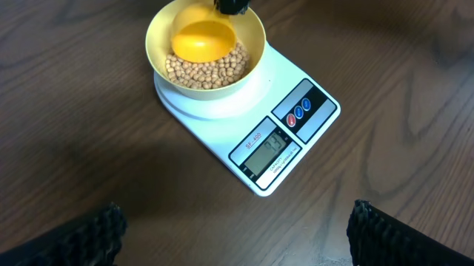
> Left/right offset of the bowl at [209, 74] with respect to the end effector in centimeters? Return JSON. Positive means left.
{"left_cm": 3.1}
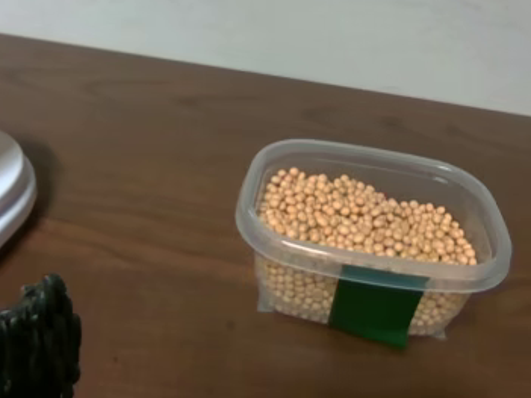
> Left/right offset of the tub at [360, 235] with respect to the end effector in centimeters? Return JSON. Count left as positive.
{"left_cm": -2.9}
